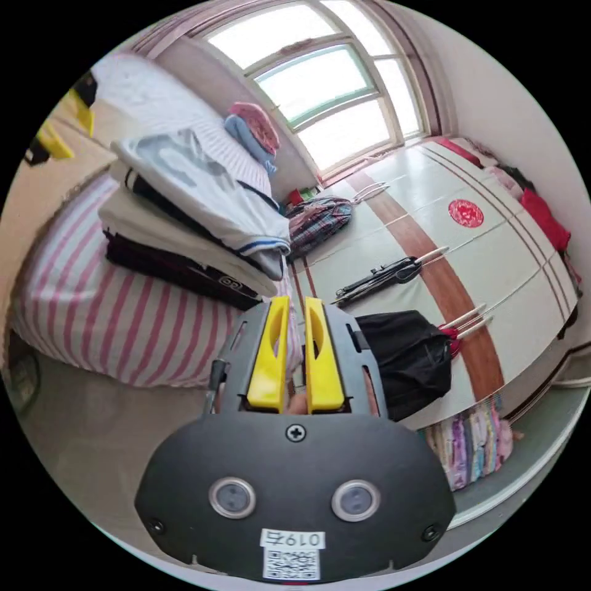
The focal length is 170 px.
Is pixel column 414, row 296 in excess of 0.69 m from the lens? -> yes
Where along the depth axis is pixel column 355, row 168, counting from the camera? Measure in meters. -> 2.1 m
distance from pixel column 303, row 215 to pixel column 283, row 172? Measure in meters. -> 1.0 m
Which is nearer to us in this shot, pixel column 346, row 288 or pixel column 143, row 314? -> pixel column 143, row 314
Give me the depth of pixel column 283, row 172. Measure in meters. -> 2.0 m
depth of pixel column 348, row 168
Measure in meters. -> 2.3 m
